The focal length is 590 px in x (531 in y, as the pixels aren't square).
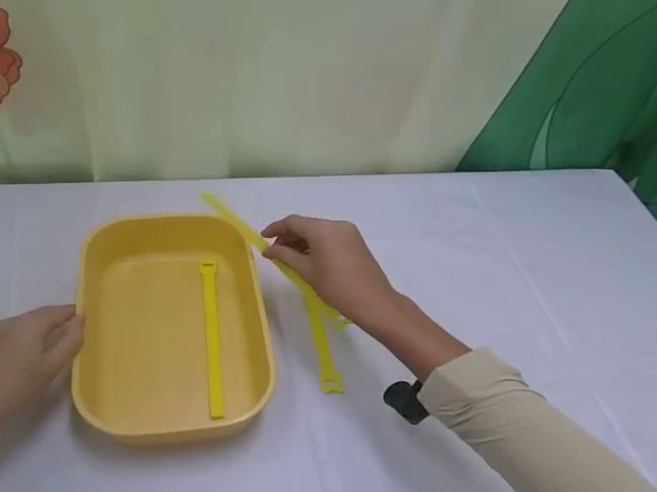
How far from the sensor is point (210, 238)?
0.564 metres

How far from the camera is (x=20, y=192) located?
651mm

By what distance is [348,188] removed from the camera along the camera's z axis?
782 millimetres

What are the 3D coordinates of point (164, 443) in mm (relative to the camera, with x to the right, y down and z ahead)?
(-139, 187, 491)

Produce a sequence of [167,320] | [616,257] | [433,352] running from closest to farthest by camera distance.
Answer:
[433,352], [167,320], [616,257]

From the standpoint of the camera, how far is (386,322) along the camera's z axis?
45.9cm

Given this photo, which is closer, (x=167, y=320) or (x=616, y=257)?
(x=167, y=320)

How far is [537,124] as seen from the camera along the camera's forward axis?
770mm

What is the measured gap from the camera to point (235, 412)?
1.696ft

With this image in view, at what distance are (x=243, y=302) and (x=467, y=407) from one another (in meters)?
0.254

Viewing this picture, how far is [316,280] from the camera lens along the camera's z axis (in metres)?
0.480

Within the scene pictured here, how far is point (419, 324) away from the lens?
18.45 inches

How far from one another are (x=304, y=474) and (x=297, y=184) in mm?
443

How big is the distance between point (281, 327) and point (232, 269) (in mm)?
83

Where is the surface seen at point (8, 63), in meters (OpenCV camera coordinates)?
(-0.344, -0.219, 0.579)

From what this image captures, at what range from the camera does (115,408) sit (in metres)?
0.496

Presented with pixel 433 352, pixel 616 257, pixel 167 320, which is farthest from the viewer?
pixel 616 257

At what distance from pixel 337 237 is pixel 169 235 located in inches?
6.86

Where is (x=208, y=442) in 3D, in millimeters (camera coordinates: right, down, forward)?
(-104, 188, 505)

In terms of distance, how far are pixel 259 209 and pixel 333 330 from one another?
20.9 cm

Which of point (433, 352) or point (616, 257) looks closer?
point (433, 352)

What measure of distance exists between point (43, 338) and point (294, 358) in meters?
0.236
